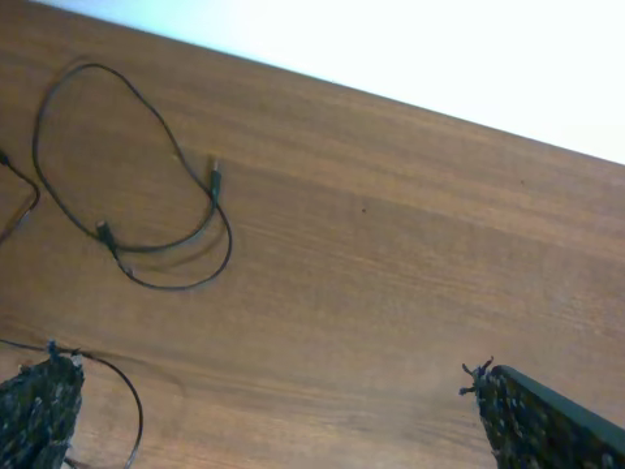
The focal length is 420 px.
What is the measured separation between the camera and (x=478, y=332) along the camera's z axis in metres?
0.522

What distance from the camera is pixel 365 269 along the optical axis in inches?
20.29

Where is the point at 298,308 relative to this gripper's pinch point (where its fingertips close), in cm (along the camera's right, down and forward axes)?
(-1.0, 5.1, 39.3)

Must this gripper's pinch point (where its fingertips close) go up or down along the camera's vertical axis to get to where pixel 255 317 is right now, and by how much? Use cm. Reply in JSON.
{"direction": "down", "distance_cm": 6.0}

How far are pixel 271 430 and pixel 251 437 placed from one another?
0.022 m

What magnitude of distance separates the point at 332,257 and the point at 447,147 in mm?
227

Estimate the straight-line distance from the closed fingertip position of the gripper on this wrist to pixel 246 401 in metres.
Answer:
0.390

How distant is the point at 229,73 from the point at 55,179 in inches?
9.94

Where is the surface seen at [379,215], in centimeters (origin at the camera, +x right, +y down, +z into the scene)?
(8.3, -2.4, 53.7)

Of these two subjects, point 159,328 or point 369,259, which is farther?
point 369,259

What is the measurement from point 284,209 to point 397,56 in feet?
0.756

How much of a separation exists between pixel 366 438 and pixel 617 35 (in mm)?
491

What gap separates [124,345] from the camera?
44.1cm

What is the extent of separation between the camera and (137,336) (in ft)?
1.462

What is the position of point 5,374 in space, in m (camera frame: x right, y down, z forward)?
(-0.313, 0.143, 0.411)

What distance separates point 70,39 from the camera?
0.520 m

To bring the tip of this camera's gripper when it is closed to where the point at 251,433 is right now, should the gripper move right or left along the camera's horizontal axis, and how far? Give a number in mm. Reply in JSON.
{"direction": "left", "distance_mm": 58}

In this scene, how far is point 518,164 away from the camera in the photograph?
598 millimetres

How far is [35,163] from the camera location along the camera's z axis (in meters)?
0.470

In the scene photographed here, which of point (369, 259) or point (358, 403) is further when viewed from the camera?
point (369, 259)

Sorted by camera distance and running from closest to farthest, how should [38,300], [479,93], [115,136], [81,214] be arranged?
[38,300] → [81,214] → [115,136] → [479,93]

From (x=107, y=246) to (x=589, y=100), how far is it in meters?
0.599

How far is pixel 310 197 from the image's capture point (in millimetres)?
526

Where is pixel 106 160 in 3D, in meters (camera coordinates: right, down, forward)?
(-0.245, -0.087, 0.488)

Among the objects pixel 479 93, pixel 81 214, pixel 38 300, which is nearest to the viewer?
pixel 38 300

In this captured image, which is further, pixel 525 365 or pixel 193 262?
pixel 525 365

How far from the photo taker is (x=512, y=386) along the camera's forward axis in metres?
0.090
